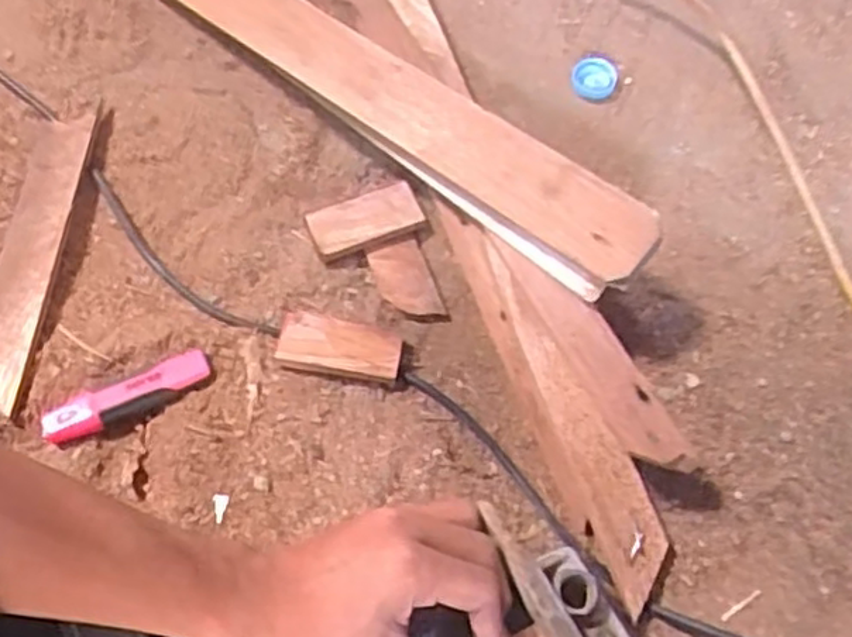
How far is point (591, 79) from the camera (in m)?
0.608
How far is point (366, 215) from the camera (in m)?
0.558
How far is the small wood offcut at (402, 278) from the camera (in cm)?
54.8
